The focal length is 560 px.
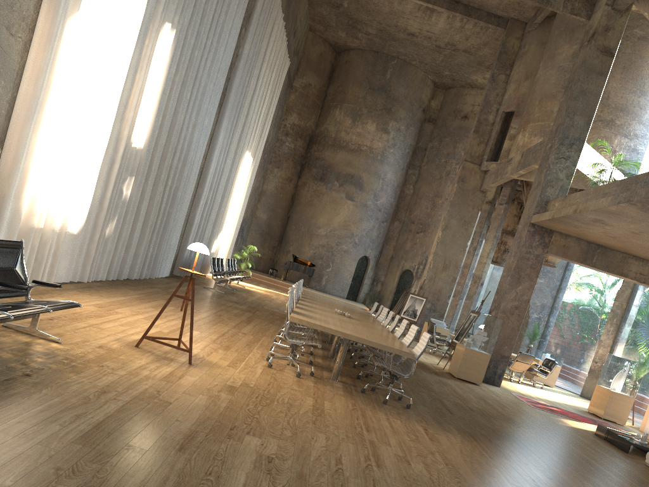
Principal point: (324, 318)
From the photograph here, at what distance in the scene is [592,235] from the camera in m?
12.1

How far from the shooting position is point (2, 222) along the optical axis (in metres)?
6.16

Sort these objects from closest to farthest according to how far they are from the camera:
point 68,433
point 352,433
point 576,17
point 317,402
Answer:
1. point 68,433
2. point 352,433
3. point 317,402
4. point 576,17

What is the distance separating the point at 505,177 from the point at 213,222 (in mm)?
9035

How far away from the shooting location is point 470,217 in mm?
19676

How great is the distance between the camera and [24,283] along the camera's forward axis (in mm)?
5188

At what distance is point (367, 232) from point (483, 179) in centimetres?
787

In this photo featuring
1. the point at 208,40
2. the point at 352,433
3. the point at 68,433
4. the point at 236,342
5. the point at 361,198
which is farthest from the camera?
the point at 361,198

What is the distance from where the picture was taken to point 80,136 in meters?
7.33

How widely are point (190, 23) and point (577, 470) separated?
31.2ft

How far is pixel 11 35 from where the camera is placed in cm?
563

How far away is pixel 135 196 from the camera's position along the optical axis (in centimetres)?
991

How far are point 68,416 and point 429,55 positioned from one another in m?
24.5

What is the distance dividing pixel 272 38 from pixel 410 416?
14459mm

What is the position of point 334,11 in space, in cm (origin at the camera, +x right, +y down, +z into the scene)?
(43, -1259, 2284)

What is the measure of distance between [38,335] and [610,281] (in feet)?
161

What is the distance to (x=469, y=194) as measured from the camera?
64.3 feet

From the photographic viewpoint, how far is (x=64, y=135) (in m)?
6.86

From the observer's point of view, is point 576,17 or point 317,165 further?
point 317,165

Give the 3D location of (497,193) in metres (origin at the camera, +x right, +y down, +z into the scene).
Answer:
(6.43, -4.66, 20.67)

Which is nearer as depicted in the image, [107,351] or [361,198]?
[107,351]

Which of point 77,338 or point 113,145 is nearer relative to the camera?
point 77,338

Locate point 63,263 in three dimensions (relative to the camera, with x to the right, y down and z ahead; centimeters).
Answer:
(-372, -79, 793)
